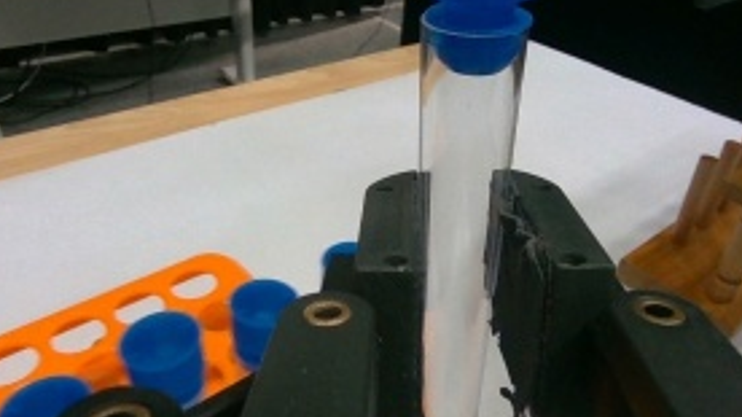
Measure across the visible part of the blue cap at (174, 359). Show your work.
Physical size ≈ 1.5 cm
Edge pixels: (125, 359), (202, 359)
Size in the image = 202 - 125 = 77 px
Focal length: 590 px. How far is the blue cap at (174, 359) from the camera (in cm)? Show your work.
Distance from the camera = focal length * physical size / size in the image = 590 * 1.5 / 77 = 11.5 cm
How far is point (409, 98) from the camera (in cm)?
52.3
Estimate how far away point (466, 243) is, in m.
0.081
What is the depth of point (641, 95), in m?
0.583
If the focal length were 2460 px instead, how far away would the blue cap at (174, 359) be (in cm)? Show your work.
Distance from the camera = focal length * physical size / size in the image = 2460 * 1.5 / 77 = 47.9 cm
